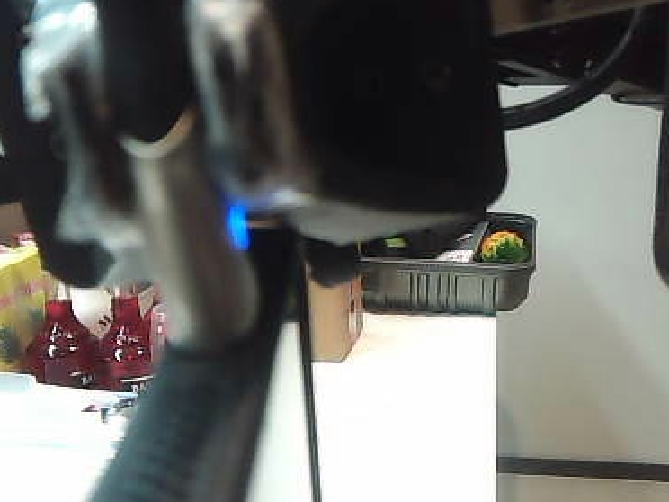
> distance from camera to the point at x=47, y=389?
86.8 centimetres
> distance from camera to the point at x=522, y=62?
24.6 centimetres
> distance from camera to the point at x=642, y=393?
230.3 centimetres
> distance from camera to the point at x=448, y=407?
111.8 centimetres
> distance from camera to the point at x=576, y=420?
236.3 centimetres
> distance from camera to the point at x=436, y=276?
152.5 centimetres
